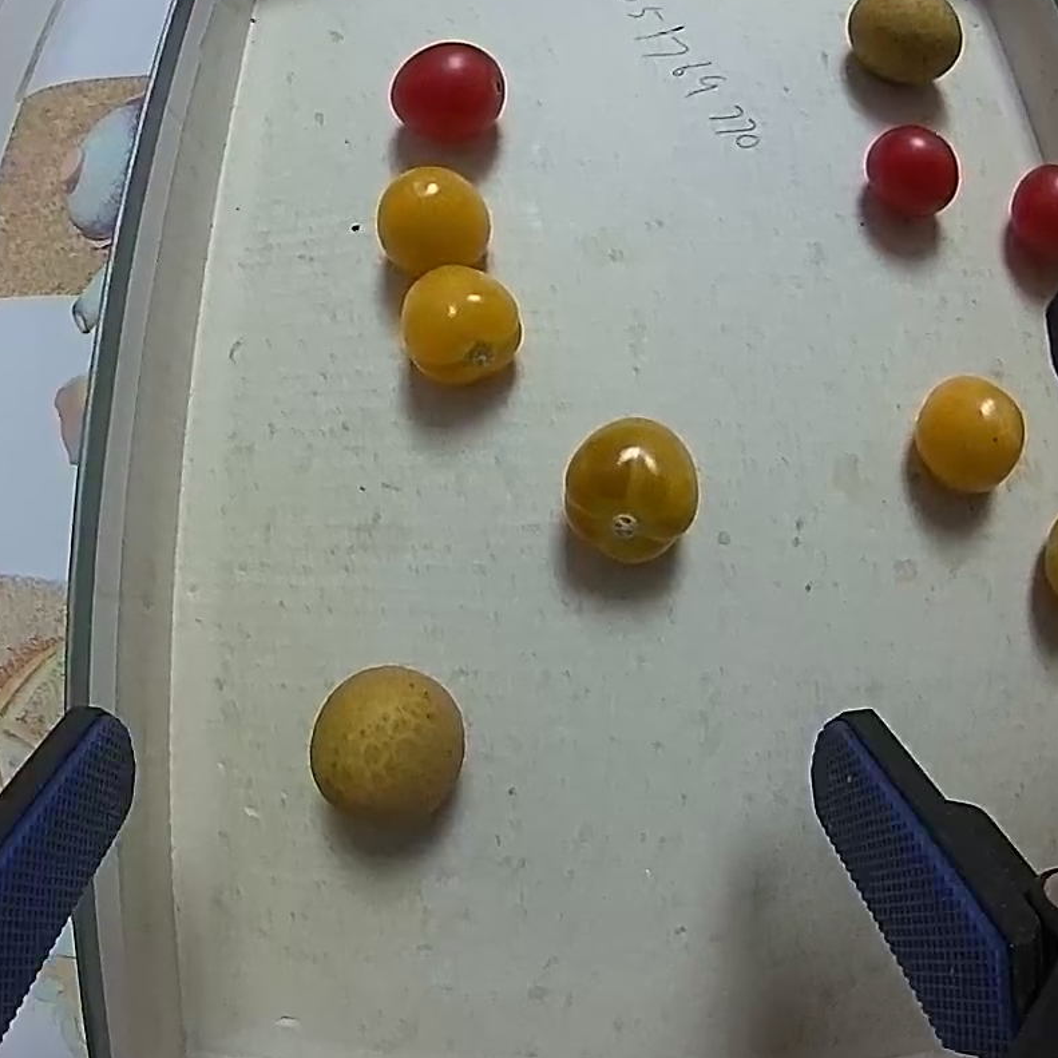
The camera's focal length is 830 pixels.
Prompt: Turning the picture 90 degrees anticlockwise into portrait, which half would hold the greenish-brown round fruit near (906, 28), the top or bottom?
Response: Top

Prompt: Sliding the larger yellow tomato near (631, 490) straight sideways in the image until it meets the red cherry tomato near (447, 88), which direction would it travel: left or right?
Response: Left

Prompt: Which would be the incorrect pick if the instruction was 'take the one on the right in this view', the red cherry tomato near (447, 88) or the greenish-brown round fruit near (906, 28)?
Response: The red cherry tomato

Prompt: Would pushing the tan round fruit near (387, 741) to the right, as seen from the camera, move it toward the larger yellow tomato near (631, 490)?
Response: Yes

